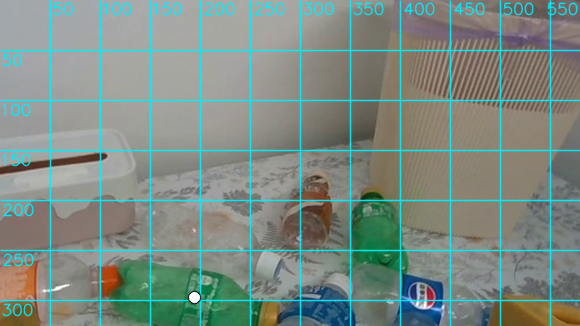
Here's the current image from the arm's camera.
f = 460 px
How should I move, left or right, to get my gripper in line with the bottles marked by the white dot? left
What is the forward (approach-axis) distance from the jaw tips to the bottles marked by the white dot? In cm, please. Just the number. 25.8
